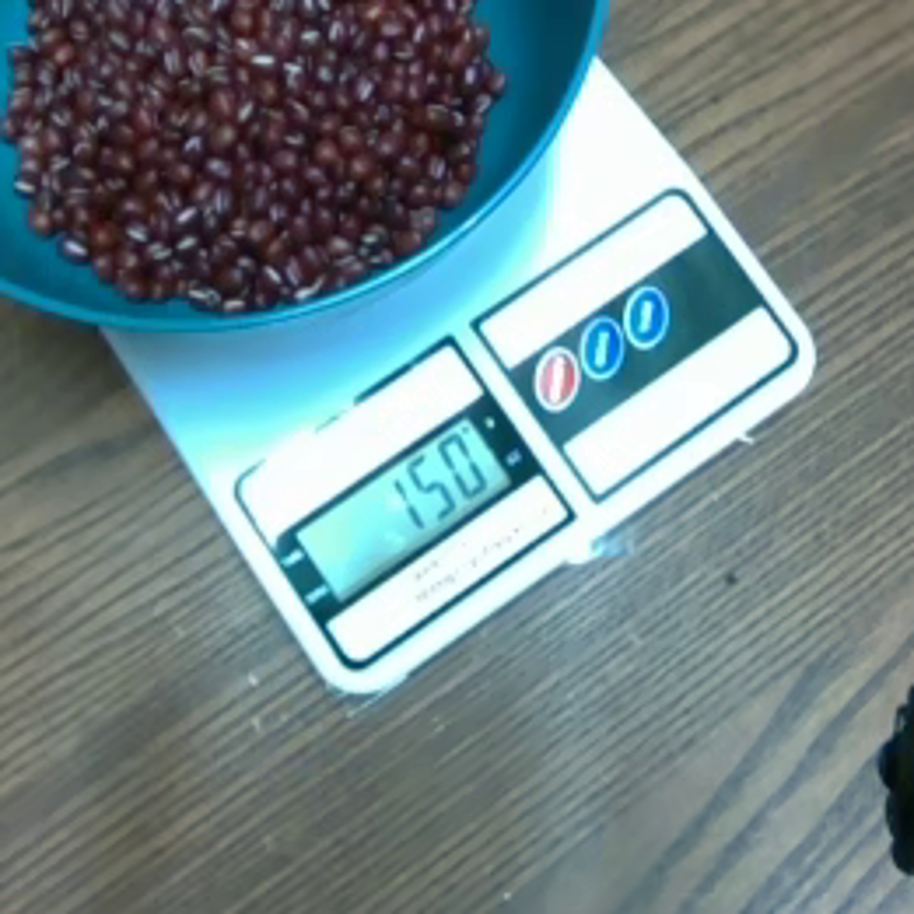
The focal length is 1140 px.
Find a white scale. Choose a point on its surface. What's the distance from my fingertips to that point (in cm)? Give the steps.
Where the fingertips would meet: pixel (373, 697), depth ≈ 9.5 cm
White scale: pixel (428, 432), depth ≈ 29.1 cm
Ahead = object depth - fingertip depth = 29.1 - 9.5 = 19.6 cm
Right of the fingertips ≈ 1.2 cm
Down from the fingertips ≈ 0.1 cm
Straight-line distance = √(ahead² + right² + down²) = √(19.6² + 1.2² + 0.1²) = 19.6 cm
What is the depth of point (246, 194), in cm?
26.9
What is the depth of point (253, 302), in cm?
26.9
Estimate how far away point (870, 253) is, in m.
0.319
